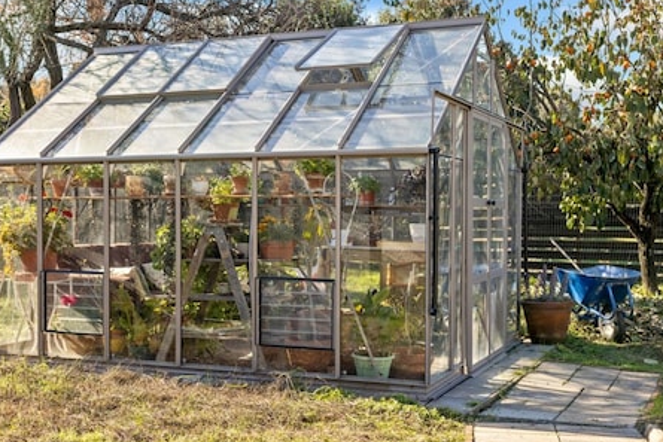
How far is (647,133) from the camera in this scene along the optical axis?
11.1m

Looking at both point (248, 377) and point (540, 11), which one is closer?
point (248, 377)

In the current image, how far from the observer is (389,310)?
262 inches

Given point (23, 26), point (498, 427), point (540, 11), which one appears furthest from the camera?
point (540, 11)

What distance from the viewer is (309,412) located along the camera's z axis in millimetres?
5903

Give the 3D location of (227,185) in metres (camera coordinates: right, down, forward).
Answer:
(-0.80, -0.27, 7.11)

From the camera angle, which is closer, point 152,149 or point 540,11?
point 152,149

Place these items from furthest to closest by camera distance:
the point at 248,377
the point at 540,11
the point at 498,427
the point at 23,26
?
the point at 540,11
the point at 23,26
the point at 248,377
the point at 498,427

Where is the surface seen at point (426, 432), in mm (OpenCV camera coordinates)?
(573, 1273, 5641)

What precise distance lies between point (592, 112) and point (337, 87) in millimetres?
5374

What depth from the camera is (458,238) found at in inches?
286

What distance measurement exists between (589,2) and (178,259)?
22.8 feet

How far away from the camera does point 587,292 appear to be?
970 cm

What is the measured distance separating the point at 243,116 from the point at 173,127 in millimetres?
611

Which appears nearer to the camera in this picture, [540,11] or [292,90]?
[292,90]

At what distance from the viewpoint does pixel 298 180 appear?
687cm

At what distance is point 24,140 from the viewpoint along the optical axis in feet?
26.2

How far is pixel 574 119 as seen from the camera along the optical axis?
11634 millimetres

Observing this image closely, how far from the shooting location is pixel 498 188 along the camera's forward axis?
329 inches

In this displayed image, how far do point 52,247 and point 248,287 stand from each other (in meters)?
1.79

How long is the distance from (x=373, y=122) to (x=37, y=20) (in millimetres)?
5047

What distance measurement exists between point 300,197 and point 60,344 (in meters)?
2.50

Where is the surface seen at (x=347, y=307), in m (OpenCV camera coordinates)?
(0.12, 0.62, 6.69)
